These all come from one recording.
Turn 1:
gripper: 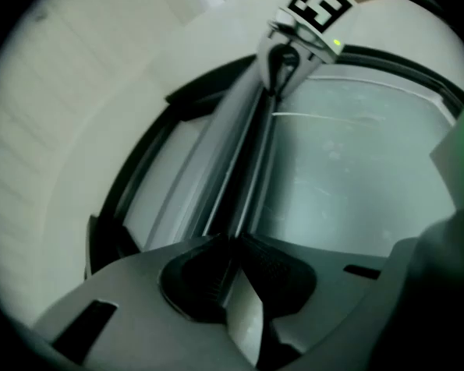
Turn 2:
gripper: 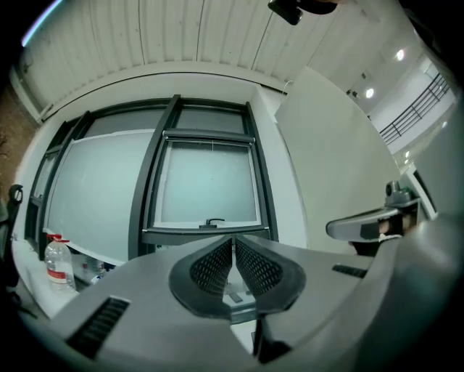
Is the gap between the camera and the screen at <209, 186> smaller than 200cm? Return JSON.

{"value": true}

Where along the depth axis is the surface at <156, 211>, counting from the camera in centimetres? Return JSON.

{"value_cm": 65.7}

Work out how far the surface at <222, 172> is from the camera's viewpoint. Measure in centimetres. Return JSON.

{"value_cm": 89.4}

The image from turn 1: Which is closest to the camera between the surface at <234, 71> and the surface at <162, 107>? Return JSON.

{"value": "surface at <234, 71>"}

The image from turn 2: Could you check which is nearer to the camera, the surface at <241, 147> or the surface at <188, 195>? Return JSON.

{"value": "surface at <188, 195>"}

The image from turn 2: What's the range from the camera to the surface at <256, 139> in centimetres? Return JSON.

{"value_cm": 98.2}

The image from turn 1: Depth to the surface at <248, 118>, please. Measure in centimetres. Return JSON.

{"value_cm": 14.9}

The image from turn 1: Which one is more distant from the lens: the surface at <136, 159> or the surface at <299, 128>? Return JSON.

{"value": "surface at <136, 159>"}

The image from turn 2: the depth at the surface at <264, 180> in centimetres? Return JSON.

{"value_cm": 82.5}

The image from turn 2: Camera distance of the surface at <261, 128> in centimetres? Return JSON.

{"value_cm": 97.4}

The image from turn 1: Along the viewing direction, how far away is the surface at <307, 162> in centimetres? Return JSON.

{"value_cm": 17.7}

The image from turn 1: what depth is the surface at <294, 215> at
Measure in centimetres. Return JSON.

{"value_cm": 15.5}

